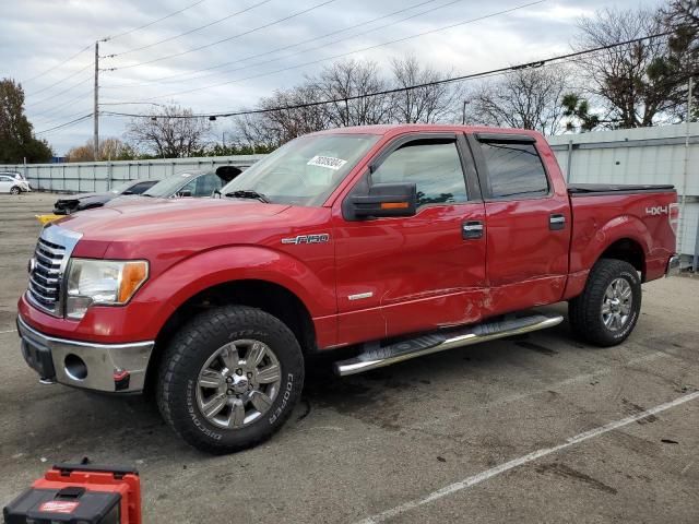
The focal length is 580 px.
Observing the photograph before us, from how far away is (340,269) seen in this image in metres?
3.69

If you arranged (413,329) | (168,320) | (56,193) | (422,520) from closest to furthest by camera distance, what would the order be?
(422,520)
(168,320)
(413,329)
(56,193)

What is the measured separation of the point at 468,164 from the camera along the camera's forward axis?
447 centimetres

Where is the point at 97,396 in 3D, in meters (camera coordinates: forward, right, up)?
(4.27, -1.84, -0.99)

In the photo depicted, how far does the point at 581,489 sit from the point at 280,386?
1.74 metres

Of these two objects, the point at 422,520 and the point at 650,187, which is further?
the point at 650,187

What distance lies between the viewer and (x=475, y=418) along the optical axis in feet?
12.9

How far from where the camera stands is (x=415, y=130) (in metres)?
4.27

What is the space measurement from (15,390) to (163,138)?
6661cm

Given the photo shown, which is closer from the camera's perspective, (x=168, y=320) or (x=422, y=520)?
(x=422, y=520)

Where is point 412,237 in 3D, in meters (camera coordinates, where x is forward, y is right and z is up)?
(3.97, 0.43, 0.17)

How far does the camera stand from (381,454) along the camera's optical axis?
3.41 metres

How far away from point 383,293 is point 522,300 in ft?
4.76

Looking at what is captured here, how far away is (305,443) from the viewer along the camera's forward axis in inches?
141

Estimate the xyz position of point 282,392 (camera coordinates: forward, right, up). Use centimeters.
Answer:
(350, -40, -78)

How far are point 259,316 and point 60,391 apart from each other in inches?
80.7

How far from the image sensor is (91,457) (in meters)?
3.37

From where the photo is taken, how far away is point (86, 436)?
3.66 meters

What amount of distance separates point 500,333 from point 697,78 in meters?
24.9

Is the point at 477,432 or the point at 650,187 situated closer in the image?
the point at 477,432

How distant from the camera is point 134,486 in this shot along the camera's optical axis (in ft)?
7.22

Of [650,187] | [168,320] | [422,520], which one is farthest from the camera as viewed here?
[650,187]

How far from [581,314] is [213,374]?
11.9ft
